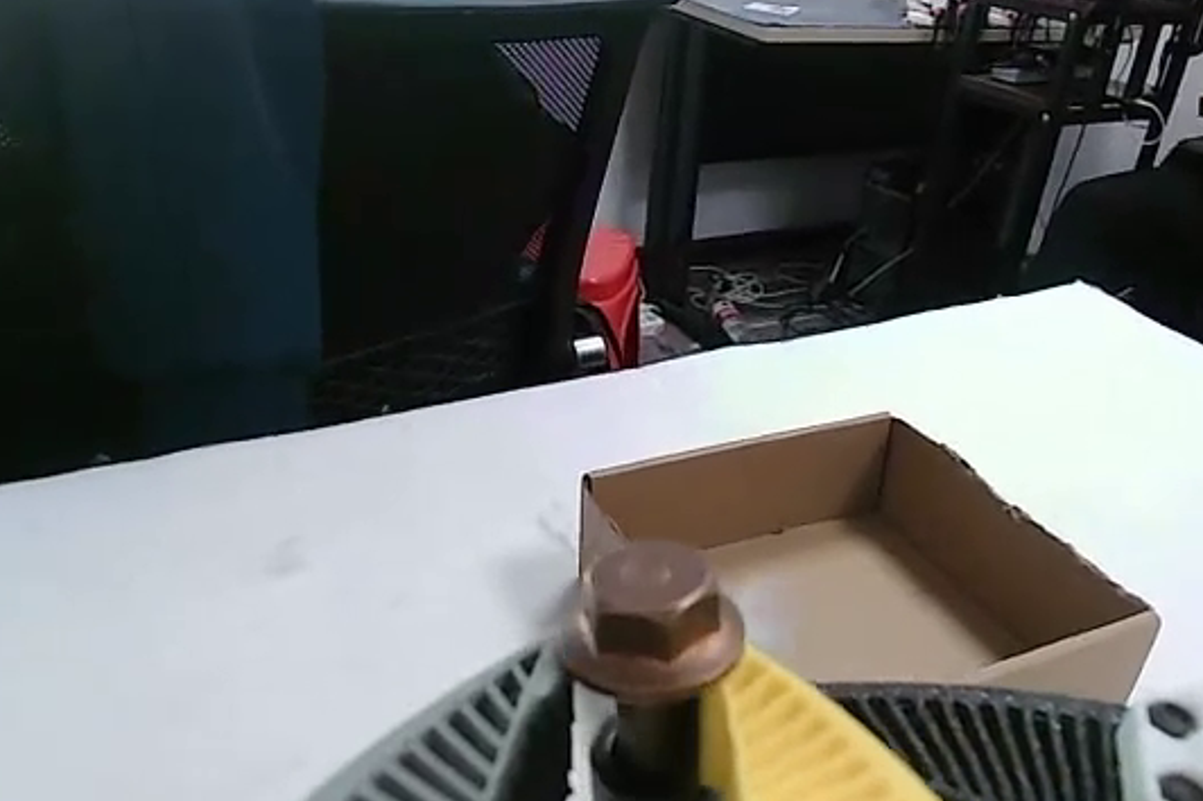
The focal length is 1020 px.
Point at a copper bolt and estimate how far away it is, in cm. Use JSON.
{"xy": [659, 632], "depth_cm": 10.8}
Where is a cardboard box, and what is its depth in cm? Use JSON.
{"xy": [873, 564], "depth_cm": 42.3}
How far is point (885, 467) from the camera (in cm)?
45.2
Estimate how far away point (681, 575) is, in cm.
11.2
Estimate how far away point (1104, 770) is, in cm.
11.8
